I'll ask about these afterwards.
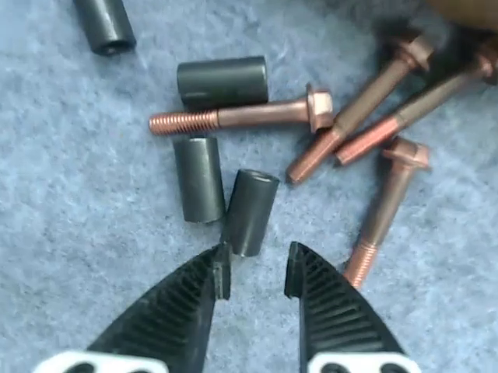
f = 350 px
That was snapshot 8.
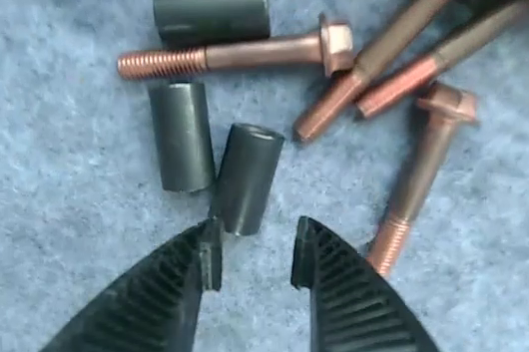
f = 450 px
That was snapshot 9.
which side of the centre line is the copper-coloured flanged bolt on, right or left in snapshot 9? right
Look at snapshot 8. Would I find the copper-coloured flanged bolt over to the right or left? right
